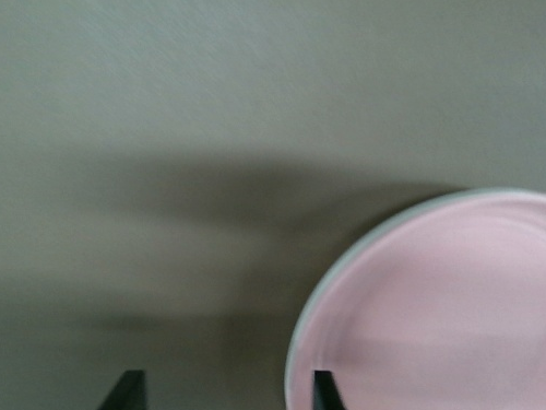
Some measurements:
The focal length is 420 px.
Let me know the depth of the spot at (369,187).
0.22 metres

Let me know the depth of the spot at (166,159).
0.21 metres

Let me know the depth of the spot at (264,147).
0.21 metres

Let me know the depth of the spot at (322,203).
0.22 metres

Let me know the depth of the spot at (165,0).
0.19 metres

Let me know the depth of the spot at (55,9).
0.19 metres

